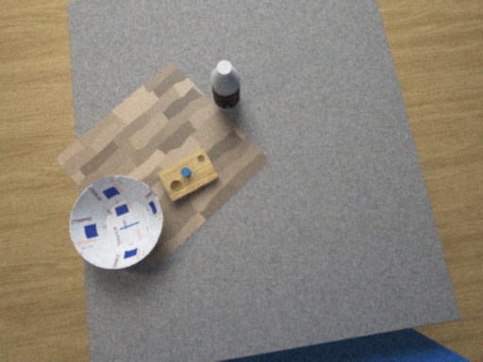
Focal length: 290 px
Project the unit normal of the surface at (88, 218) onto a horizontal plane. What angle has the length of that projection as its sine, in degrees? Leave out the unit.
55

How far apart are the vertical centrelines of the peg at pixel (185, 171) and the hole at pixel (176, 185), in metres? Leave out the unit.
0.038

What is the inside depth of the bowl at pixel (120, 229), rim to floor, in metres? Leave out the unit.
0.066

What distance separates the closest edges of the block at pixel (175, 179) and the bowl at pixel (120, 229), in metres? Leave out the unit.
0.039

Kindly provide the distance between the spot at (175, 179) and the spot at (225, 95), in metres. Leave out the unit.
0.220

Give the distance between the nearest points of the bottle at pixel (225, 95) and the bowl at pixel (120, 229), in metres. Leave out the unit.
0.250

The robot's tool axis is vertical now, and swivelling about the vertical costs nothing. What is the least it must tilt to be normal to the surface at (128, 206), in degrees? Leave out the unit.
0

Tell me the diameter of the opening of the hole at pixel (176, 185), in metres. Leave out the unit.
0.027

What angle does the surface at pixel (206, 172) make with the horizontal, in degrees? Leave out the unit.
0

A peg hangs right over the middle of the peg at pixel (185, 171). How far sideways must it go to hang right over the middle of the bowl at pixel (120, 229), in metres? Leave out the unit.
0.174

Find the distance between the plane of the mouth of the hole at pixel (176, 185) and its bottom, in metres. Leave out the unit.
0.016

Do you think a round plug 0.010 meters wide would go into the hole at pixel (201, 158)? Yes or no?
yes

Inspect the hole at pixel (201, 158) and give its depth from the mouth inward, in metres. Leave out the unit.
0.009

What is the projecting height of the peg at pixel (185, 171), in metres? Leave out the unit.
0.015

